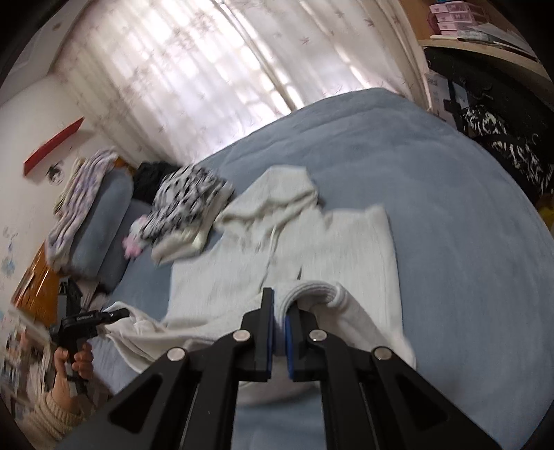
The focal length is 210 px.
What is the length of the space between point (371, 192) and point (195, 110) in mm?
1319

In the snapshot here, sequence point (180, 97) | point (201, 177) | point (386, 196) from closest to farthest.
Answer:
1. point (386, 196)
2. point (201, 177)
3. point (180, 97)

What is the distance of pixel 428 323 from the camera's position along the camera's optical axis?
22.0 centimetres

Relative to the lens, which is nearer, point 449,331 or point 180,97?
point 449,331

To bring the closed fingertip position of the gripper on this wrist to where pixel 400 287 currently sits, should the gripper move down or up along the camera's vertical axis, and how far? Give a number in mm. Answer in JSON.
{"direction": "down", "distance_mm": 38}

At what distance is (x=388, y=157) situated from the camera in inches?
18.87

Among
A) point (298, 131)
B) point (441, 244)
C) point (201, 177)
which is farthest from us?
point (298, 131)

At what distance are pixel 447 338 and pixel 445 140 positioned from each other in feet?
1.683

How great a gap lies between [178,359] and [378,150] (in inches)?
24.74

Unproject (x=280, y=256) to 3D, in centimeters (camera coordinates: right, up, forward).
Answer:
(0.6, -3.6, 42.7)

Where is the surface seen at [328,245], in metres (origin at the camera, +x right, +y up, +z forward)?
(0.093, -0.012, 0.384)

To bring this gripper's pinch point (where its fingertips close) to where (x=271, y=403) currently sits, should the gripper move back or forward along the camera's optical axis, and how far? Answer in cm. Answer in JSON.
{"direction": "forward", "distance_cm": 10.8}

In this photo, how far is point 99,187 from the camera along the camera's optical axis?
2.549ft

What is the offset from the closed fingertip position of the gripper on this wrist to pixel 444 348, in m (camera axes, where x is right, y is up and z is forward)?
(0.214, -0.105, 0.053)

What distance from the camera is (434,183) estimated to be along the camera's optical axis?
0.353 m

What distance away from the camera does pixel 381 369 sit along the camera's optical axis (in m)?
0.059

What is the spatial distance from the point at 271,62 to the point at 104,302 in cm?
164.0

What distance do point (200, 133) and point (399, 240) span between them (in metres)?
1.462

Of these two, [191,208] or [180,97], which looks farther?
[180,97]

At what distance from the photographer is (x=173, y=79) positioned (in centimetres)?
98.7

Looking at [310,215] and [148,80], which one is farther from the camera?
[148,80]

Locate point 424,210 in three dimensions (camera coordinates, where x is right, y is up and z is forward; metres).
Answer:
(0.281, 0.055, 0.336)

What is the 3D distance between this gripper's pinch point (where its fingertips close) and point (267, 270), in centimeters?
28.7

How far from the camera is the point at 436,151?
39.7cm

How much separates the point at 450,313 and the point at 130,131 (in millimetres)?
1991

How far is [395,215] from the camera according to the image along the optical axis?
14.53 inches

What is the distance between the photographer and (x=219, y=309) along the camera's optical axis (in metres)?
0.401
